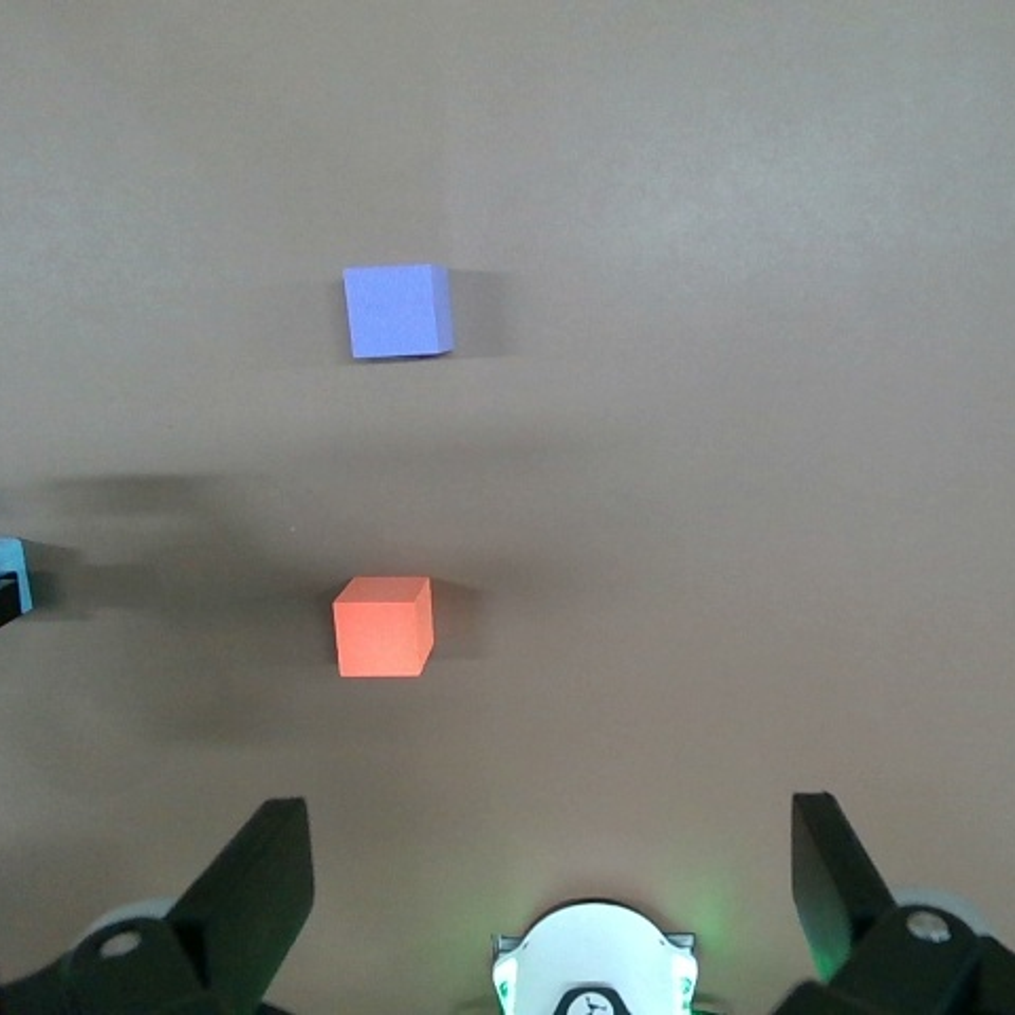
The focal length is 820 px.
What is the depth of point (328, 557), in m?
0.67
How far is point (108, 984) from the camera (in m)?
0.10
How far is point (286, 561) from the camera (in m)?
0.67
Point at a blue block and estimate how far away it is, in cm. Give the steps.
Pixel: (400, 301)
Edges: (350, 314), (449, 307)
Span in the image = √((449 − 350)² + (314 − 307)²) = 99 px
Physical span ≈ 6.7 cm
Depth = focal length × physical span / span in the image = 820 × 6.7 / 99 = 55.5 cm
